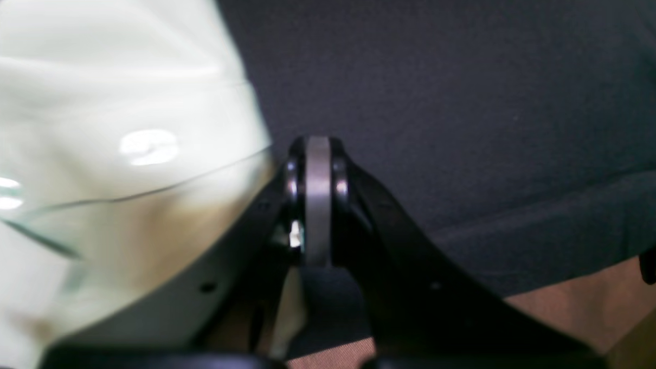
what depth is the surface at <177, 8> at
5.7 inches
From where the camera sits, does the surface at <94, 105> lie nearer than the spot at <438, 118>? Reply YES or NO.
YES
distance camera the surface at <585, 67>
7.2 inches
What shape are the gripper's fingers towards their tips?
Narrow and tapered
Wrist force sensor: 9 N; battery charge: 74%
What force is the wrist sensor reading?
The wrist force sensor reads 9 N.
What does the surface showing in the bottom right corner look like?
A plain reddish-brown surface
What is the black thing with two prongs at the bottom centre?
The robot's gripper
